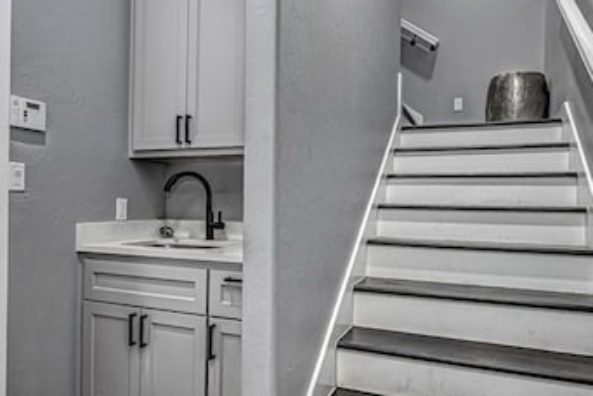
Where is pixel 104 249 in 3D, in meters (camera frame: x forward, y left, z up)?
(2.18, 0.90, -0.24)

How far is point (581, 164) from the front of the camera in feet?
7.27

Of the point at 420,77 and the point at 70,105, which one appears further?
the point at 420,77

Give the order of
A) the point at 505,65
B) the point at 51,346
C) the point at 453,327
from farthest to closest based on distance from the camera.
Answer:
the point at 505,65
the point at 51,346
the point at 453,327

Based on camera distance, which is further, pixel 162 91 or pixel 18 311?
pixel 162 91

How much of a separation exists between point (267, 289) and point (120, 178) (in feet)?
5.15

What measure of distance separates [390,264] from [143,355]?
3.83 ft

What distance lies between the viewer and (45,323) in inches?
80.2

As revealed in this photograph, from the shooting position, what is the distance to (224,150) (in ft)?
7.88

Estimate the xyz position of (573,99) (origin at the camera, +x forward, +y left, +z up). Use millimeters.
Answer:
(2520, -1444, 511)

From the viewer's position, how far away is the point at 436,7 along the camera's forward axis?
4429 mm

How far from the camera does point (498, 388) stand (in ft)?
4.85

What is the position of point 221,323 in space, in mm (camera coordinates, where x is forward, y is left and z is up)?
(1939, 315, -521)

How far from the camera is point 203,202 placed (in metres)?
2.76

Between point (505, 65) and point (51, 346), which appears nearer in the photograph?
point (51, 346)

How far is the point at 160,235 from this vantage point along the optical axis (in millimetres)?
2730

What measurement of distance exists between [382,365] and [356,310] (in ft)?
0.99

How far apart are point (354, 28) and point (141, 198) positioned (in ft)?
4.86

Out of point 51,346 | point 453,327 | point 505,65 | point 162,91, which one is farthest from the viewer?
point 505,65

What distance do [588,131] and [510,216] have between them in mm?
503

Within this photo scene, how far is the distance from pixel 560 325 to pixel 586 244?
55cm

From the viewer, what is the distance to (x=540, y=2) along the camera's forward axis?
4.04m

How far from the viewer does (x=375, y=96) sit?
240 centimetres
